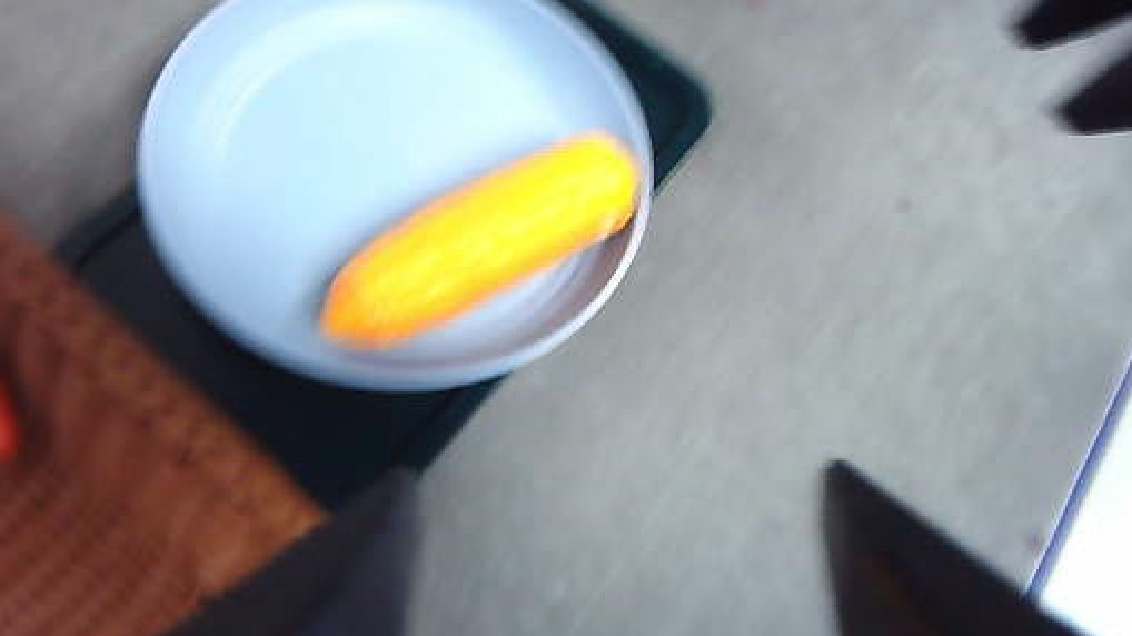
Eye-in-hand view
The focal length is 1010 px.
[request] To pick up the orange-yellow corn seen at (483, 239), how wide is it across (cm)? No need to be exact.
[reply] 5 cm
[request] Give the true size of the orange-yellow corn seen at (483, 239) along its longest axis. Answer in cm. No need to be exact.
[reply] 15 cm
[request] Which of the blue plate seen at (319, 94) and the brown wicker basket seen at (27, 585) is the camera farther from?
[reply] the blue plate
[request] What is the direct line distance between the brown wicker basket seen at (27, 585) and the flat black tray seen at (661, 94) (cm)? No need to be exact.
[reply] 33 cm
